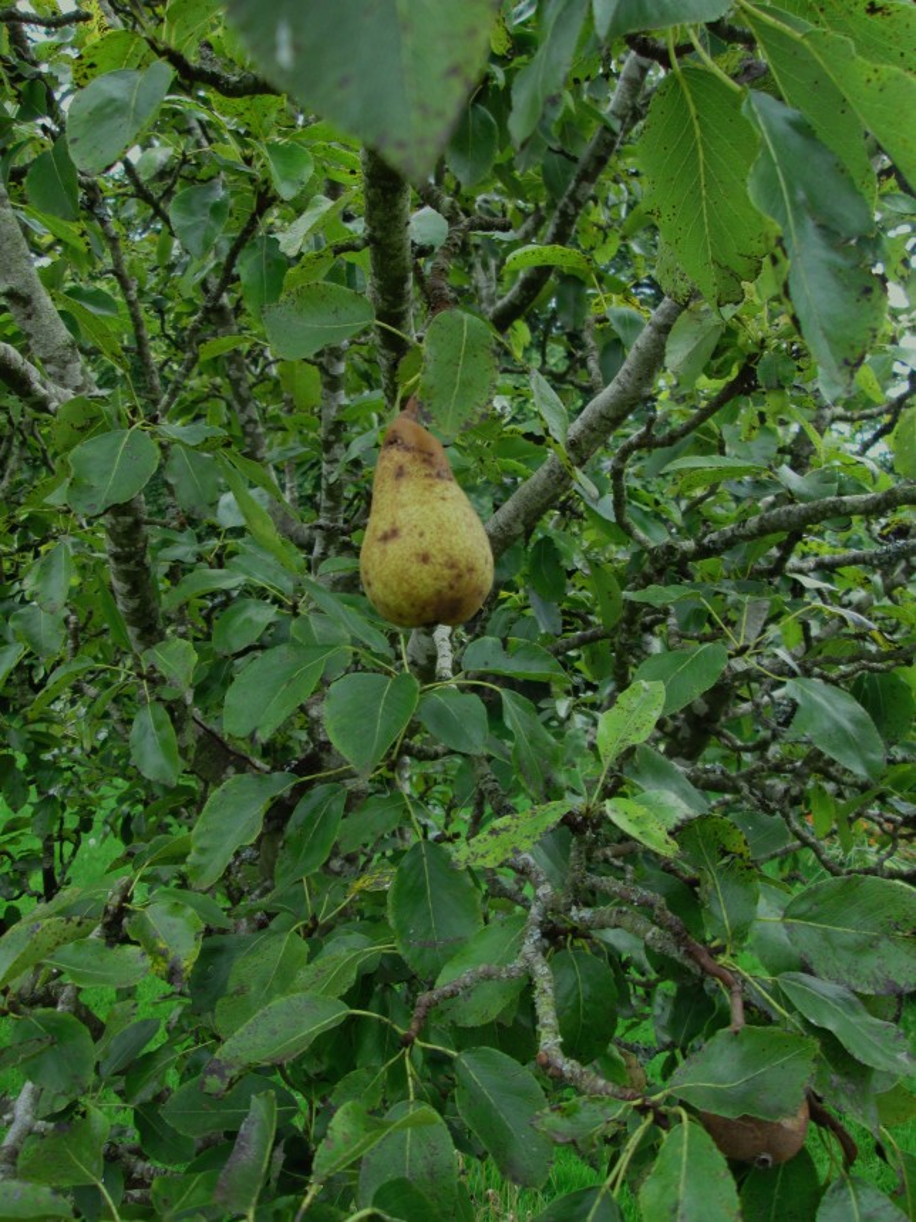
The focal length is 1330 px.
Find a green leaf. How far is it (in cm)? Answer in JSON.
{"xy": [818, 241], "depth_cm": 38.6}
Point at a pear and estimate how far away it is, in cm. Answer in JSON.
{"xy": [423, 535], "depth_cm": 57.4}
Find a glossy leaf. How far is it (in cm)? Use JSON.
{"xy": [703, 182], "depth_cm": 45.6}
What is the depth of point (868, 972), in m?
0.507
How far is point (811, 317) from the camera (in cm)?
38.3
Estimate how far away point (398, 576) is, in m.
0.566
